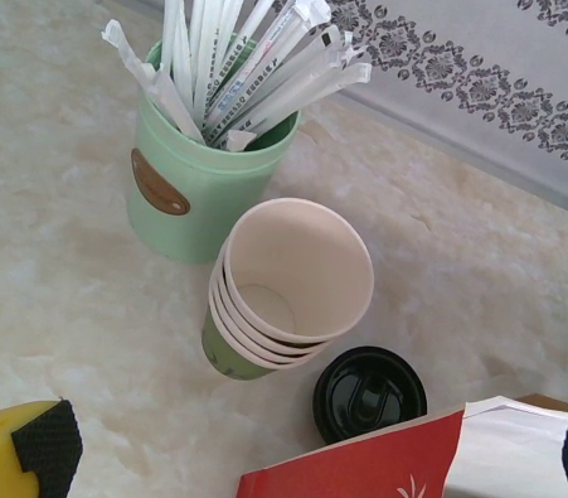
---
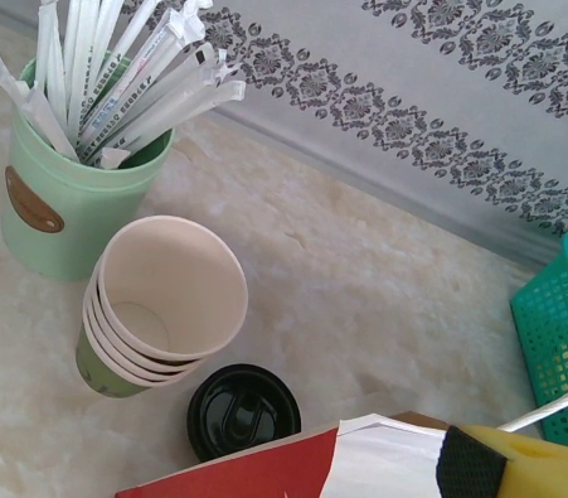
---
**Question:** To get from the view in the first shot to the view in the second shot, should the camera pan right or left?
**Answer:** right

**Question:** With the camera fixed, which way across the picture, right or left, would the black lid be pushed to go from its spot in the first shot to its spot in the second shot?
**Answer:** left

